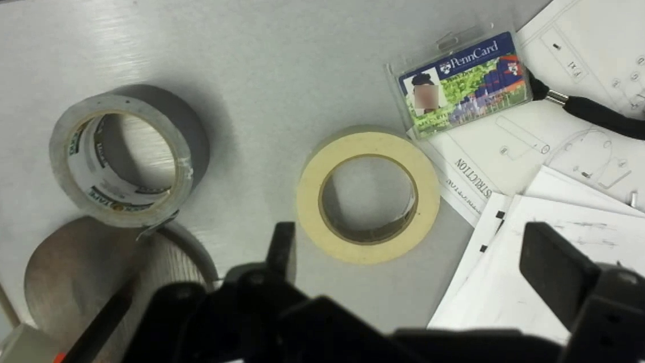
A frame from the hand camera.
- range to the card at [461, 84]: 32.0 cm.
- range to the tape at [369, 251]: 36.4 cm.
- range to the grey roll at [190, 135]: 31.1 cm.
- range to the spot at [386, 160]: 35.5 cm.
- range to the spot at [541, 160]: 35.6 cm.
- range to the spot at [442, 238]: 38.5 cm.
